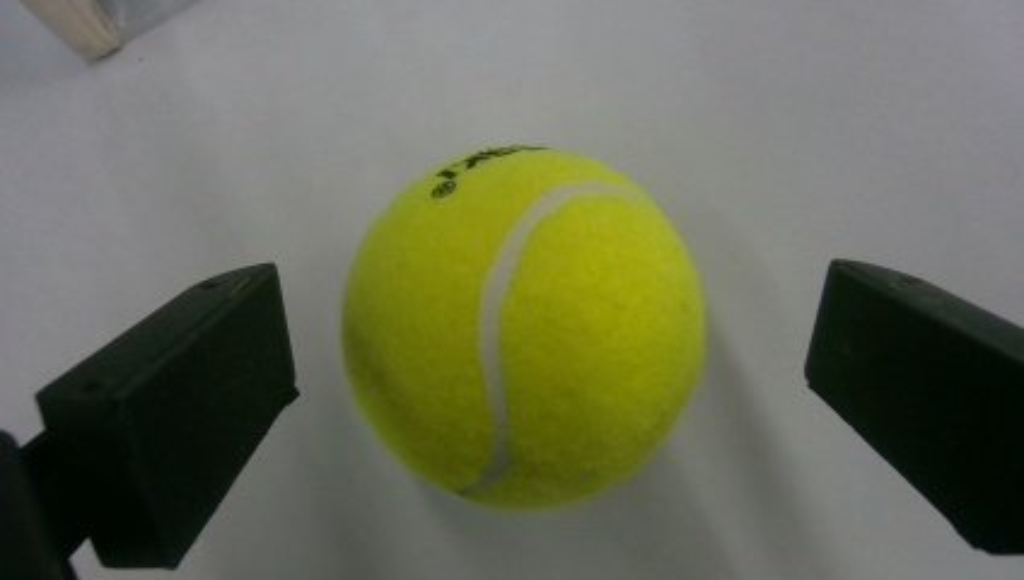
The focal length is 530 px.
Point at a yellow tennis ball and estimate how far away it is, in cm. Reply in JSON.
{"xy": [525, 308], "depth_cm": 7.7}
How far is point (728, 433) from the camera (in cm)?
13.0
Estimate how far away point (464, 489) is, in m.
0.09
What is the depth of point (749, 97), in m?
0.14
